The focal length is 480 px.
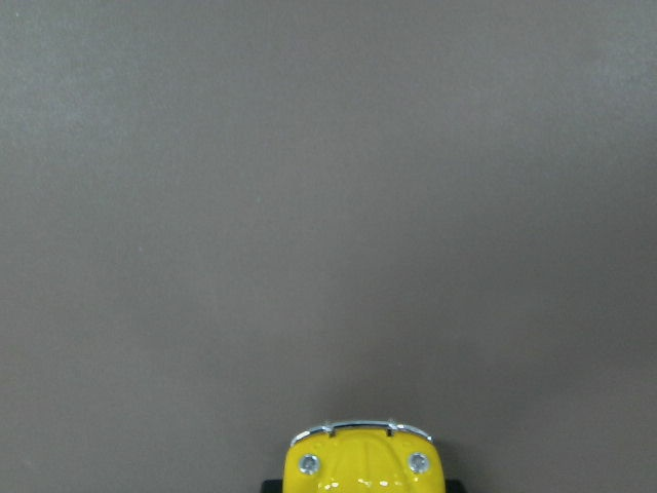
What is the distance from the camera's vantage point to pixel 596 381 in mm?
172

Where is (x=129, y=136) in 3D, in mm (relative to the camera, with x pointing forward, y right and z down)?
(180, -75, -43)

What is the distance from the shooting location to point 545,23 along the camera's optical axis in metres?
0.181

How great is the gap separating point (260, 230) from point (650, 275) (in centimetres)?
14.5

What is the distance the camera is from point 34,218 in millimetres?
179

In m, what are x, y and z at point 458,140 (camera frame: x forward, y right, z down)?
(0.178, 0.049, -0.041)

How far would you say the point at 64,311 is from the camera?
177 mm

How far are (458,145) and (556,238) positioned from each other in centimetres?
5.0

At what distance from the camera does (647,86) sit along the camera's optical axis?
0.586ft

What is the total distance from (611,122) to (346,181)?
0.102 metres

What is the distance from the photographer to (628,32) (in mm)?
180

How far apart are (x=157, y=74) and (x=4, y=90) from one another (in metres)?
0.060

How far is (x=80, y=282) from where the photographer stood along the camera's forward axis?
0.177m

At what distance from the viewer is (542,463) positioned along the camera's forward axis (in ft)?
0.560

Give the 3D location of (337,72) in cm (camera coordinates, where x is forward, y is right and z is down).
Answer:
(18.1, 0.3, -6.7)

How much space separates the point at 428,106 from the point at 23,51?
0.517ft

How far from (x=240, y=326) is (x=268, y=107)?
8.3cm

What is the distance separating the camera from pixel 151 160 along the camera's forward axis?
0.590ft
